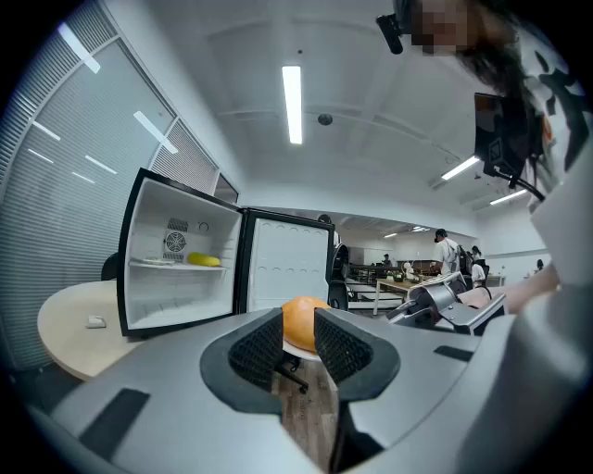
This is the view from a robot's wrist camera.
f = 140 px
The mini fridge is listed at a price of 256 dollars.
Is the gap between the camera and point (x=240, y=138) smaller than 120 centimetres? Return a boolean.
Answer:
False
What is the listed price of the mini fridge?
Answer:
256 dollars
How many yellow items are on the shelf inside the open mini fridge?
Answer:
There is one yellow item on the shelf.
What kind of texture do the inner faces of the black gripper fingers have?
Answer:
They have a textured, grid-like surface.
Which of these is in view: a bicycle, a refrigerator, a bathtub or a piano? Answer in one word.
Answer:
Refrigerator
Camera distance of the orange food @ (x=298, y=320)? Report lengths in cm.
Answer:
16 centimetres
